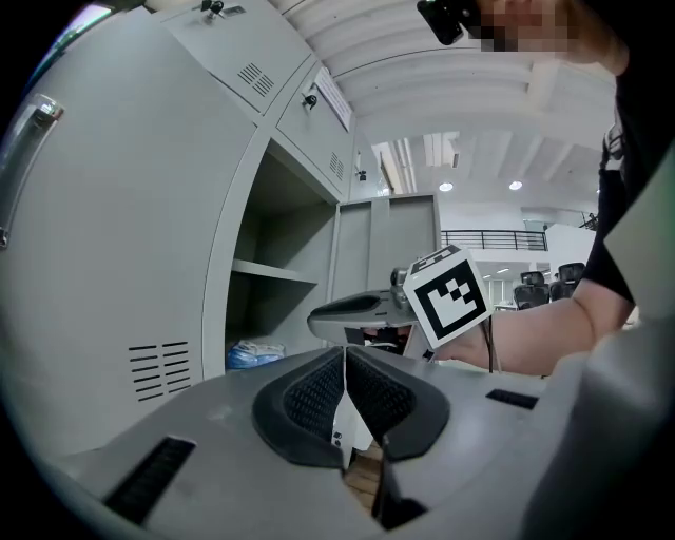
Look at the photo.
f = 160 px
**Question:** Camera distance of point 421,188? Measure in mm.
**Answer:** 5401 millimetres

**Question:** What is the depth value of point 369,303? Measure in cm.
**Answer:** 21.0 centimetres

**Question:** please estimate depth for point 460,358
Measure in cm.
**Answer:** 14.1 centimetres

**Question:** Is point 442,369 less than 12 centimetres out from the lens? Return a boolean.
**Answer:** true

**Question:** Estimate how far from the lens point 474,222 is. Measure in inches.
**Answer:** 205.1 inches

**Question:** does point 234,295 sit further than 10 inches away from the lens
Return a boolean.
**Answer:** true

